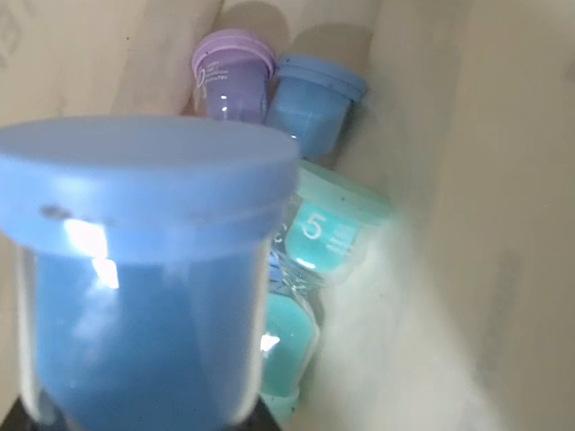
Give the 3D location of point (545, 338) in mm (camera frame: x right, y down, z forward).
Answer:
(59, 26, 139)

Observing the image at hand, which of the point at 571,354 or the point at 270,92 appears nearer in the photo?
the point at 571,354

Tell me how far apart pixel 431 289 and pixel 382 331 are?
2.9 centimetres

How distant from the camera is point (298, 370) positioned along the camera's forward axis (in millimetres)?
222

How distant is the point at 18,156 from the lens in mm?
51

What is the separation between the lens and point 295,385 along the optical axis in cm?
22.5

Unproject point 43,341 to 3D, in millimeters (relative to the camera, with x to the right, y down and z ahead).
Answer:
(-35, 17, 61)

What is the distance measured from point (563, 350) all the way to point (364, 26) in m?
0.17

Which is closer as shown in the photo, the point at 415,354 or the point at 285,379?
the point at 415,354

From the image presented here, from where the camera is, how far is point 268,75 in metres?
0.23

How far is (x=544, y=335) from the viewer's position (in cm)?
14.0

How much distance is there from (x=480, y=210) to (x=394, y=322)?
0.166 ft

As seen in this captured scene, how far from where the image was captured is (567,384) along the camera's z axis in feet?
0.44

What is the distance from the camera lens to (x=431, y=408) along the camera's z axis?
6.65 inches

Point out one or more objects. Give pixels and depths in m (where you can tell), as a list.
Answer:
- blue hourglass (141,277)
- teal hourglass (325,233): 0.203 m

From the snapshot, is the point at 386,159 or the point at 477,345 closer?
the point at 477,345

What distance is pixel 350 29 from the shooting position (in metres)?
0.25
